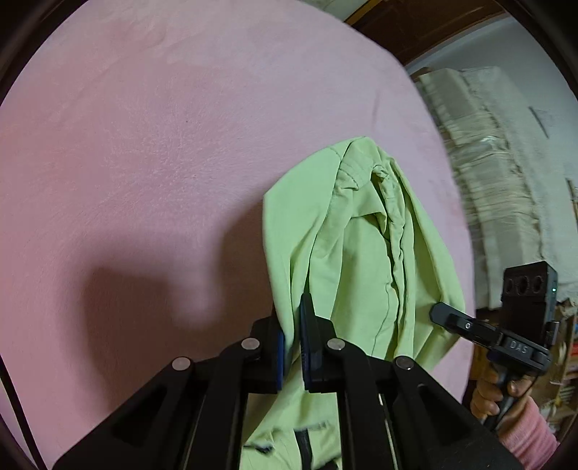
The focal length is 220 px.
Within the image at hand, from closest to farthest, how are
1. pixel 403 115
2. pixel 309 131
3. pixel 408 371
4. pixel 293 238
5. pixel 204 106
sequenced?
pixel 408 371, pixel 293 238, pixel 204 106, pixel 309 131, pixel 403 115

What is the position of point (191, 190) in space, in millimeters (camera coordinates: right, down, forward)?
(-97, -56, 206)

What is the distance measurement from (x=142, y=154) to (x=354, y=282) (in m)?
0.244

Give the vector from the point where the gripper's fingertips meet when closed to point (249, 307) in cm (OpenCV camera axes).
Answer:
(-3.8, 2.5, 8.1)

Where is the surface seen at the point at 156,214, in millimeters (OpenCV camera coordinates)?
(-123, -30, 183)

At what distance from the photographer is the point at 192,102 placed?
0.733 feet

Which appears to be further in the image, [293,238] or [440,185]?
[440,185]

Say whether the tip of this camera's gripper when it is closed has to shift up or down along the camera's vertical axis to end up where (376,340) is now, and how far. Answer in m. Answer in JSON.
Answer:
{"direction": "down", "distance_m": 0.048}

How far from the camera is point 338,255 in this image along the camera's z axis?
18.5cm

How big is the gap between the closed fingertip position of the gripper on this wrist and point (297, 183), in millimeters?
93

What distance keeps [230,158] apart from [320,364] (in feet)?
0.757

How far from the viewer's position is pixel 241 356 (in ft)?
0.237

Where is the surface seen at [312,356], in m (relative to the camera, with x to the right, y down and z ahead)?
(0.009, 0.041, 0.077)

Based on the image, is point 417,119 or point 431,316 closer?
point 431,316

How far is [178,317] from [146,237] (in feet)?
0.257

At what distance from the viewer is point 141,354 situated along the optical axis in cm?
14.8

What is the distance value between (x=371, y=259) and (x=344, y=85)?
1.524 ft

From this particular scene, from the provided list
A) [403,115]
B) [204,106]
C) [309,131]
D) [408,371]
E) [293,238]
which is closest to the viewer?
[408,371]

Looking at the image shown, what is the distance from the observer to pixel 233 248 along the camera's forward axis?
21.7 cm

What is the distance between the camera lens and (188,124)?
21.6 cm

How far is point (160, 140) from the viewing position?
0.641 ft

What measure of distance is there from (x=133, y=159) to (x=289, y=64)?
1.202 feet

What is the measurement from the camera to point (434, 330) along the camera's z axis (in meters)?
0.208

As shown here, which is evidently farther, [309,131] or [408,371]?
[309,131]

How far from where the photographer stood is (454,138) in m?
0.932

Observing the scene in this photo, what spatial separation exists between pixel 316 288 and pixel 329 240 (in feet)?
0.140

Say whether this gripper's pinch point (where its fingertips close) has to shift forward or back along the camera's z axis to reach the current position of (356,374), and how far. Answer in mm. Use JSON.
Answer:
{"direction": "back", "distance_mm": 68}
